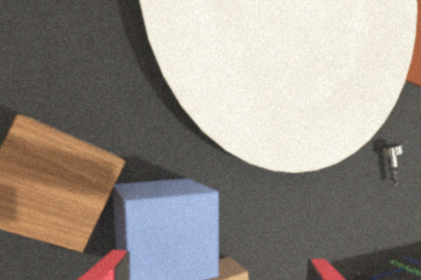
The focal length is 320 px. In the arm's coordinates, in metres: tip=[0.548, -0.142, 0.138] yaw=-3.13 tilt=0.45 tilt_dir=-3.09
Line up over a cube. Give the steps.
Cube: pixel (167, 232)
Going straight down, the gripper lands at: (170, 226)
Offset right in the image ~ -0.002 m
Offset up in the image ~ -0.004 m
Image right, in the arm's axes = (cos(yaw), sin(yaw)) = (cos(-3.13), sin(-3.13)) = (-1.000, -0.012)
Image up, in the arm's axes = (-sin(yaw), cos(yaw)) = (0.012, -1.000)
Move = offset right * image right + offset up * image up = -0.002 * (-1.000, -0.012) + (-0.004) * (0.012, -1.000) = (0.002, 0.004) m
Target = tip + move = (0.548, -0.142) + (0.002, 0.004) = (0.550, -0.138) m
Length of the move = sqrt(0.002**2 + 0.004**2) = 0.004 m
Lined up before moving (within 0.02 m)? 0.004 < 0.02, so yes
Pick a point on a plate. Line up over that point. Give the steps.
Plate: pixel (281, 34)
Going straight down, the gripper lands at: (170, 226)
Offset right in the image ~ 0.105 m
Offset up in the image ~ 0.137 m
Image right, in the arm's axes = (cos(yaw), sin(yaw)) = (cos(-3.13), sin(-3.13)) = (-1.000, -0.012)
Image up, in the arm's axes = (-sin(yaw), cos(yaw)) = (0.012, -1.000)
Move = offset right * image right + offset up * image up = 0.105 * (-1.000, -0.012) + 0.137 * (0.012, -1.000) = (-0.103, -0.138) m
Target = tip + move = (0.548, -0.142) + (-0.103, -0.138) = (0.445, -0.280) m
Length of the move = sqrt((-0.103)**2 + (-0.138)**2) = 0.172 m
Lined up before moving (within 0.02 m)? 0.172 >= 0.02, so no
